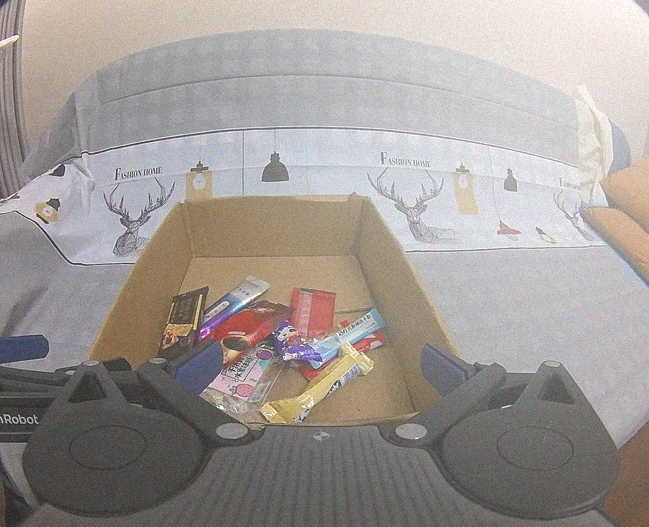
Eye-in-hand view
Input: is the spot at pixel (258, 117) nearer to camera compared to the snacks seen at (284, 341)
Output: No
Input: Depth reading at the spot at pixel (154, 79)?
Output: 53.2 centimetres
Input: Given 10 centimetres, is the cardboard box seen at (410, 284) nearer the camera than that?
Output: No
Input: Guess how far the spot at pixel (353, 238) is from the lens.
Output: 47.2 centimetres
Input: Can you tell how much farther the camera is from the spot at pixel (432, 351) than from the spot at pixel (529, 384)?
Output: 4.8 centimetres
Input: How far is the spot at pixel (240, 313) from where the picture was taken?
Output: 35.0 centimetres
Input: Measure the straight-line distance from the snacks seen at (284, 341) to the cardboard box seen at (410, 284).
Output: 13.4 centimetres
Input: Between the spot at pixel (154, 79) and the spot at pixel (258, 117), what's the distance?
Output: 28.5 centimetres
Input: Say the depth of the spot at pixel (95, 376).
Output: 6.9 centimetres
